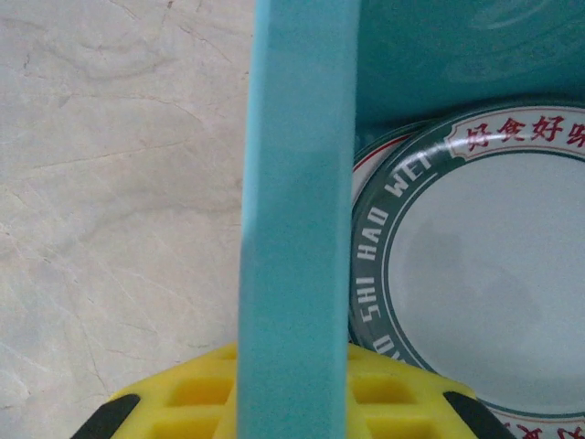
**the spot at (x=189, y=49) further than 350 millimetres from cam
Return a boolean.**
False

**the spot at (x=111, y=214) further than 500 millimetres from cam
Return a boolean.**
False

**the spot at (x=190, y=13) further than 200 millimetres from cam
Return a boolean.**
True

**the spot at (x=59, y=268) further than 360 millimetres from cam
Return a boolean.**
False

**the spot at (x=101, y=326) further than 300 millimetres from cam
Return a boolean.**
False

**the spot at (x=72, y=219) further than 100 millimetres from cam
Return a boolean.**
True

